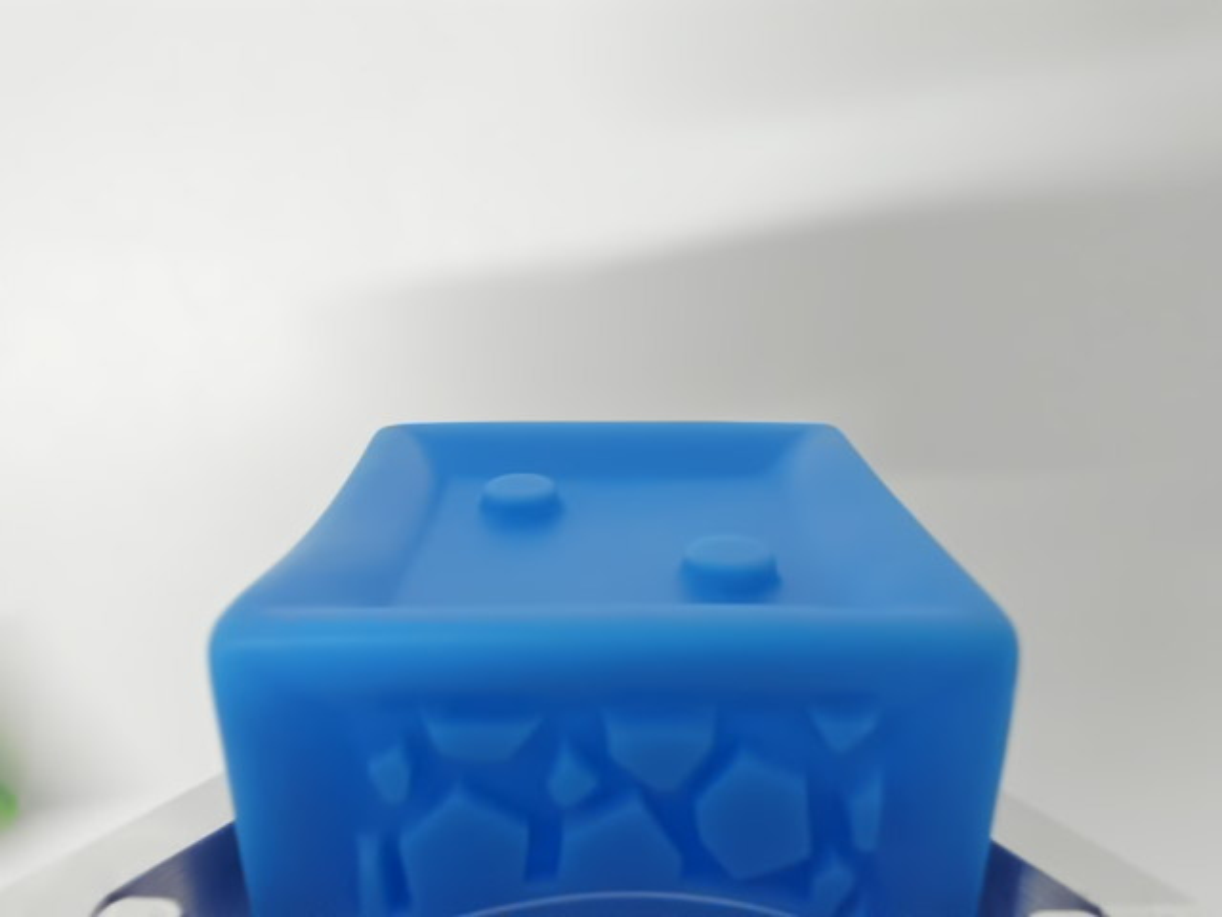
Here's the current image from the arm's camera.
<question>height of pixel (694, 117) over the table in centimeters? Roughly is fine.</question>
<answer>It's 0 centimeters up.</answer>
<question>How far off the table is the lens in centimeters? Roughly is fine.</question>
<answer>The camera is at 20 centimeters.</answer>
